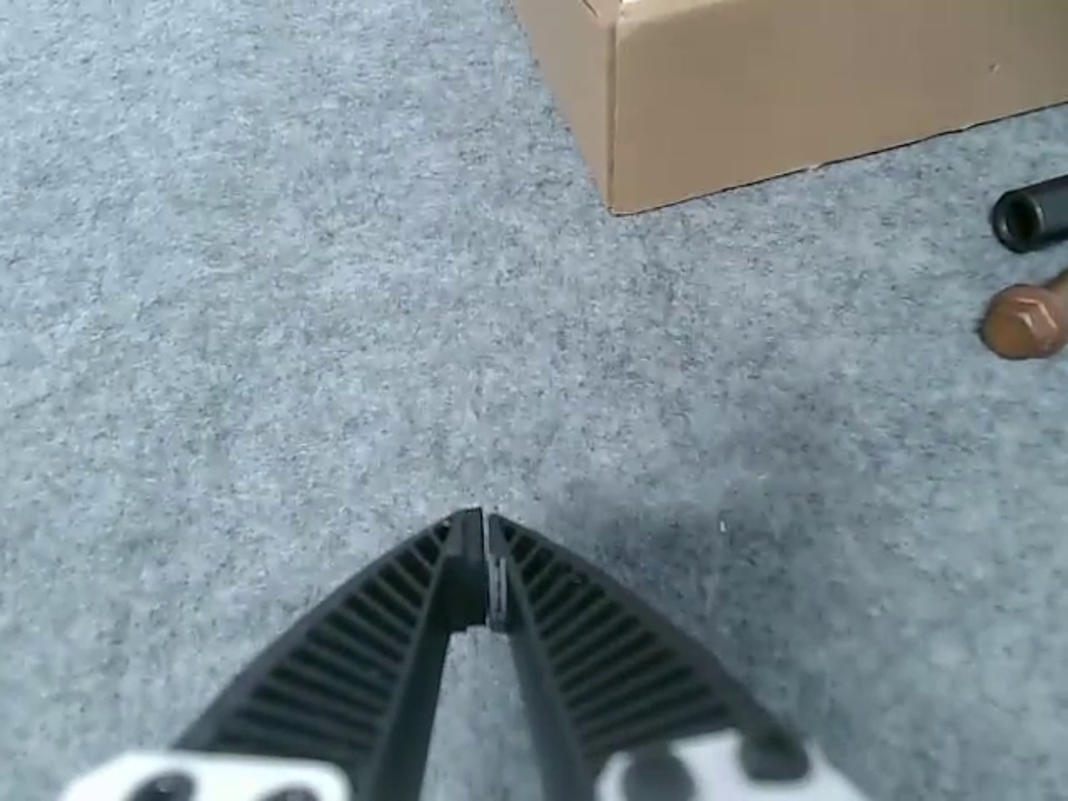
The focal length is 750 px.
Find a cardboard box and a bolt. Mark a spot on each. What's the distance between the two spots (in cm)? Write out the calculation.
Cardboard box: pixel (688, 99), depth ≈ 20.4 cm
Bolt: pixel (1025, 324), depth ≈ 19.1 cm
Difference across the image ≈ 10.3 cm
Depth difference = 20.4 - 19.1 = 1.3 cm
Total distance = sqrt(difference across the image^2 + depth difference^2) = sqrt(10.3^2 + 1.3^2) = 10.4 cm
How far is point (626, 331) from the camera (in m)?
0.22
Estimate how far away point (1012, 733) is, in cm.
16.0
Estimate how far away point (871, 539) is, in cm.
18.2
